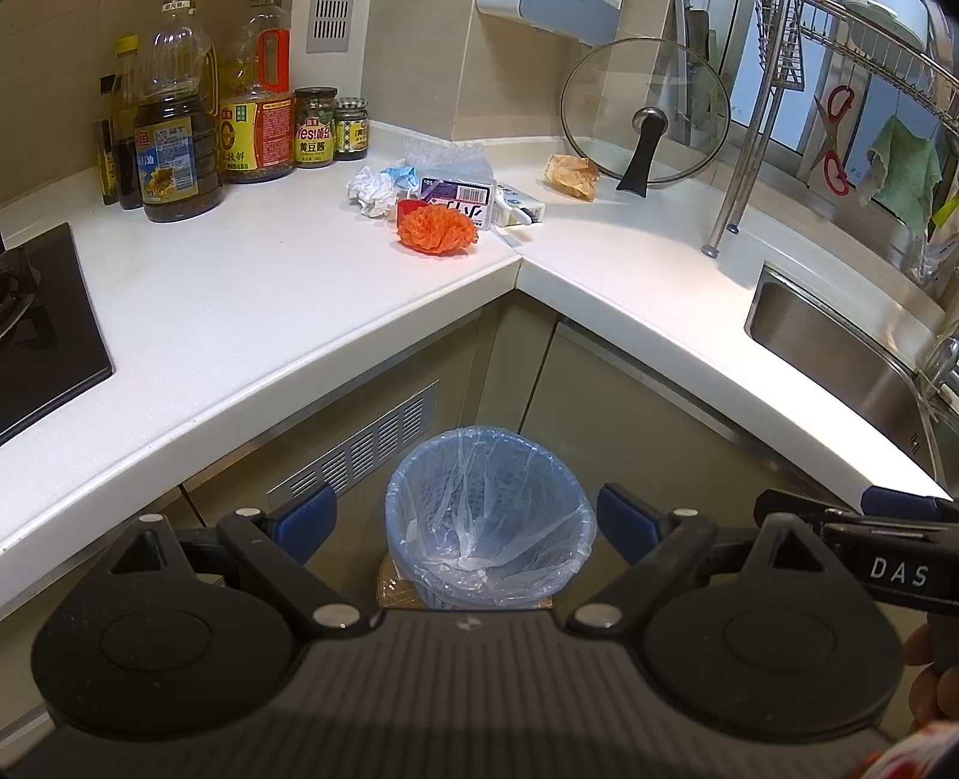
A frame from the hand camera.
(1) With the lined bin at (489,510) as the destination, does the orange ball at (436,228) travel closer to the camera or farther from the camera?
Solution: farther
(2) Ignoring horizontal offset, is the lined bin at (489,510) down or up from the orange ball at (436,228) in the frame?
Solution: down
